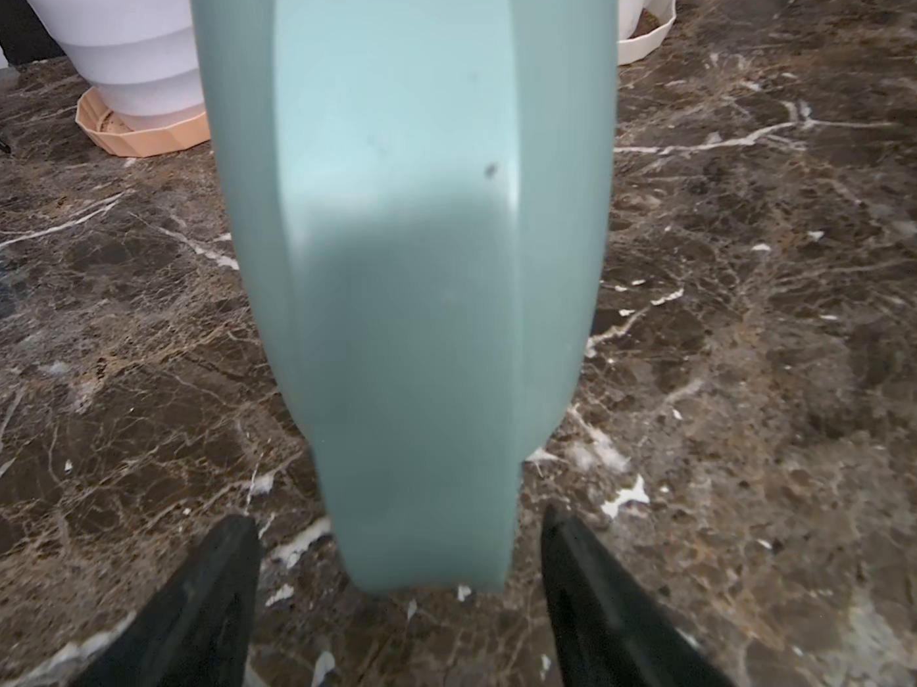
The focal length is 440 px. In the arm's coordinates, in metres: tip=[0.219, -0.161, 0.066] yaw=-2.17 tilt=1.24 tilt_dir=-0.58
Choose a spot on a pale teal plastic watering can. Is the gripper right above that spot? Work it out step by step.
Pale teal plastic watering can: pixel (406, 27)
Where the gripper would land: (410, 593)
Error right in the picture ≈ 0.006 m
Error up in the picture ≈ 0.026 m
Picture right, in the arm's axes = (cos(yaw), sin(yaw)) = (cos(-2.17), sin(-2.17)) = (-0.564, -0.826)
Picture up, in the arm's axes = (-sin(yaw), cos(yaw)) = (0.826, -0.564)
Move = error right × picture right + error up × picture up = 0.006 × (-0.564, -0.826) + 0.026 × (0.826, -0.564) = (0.018, -0.020) m
Goal = tip + move = (0.219, -0.161) + (0.018, -0.020) = (0.237, -0.181) m
Distance to move = √(0.018² + (-0.020)²) = 0.027 m
Lined up (within 0.02 m)? 0.027 ≥ 0.02, so no
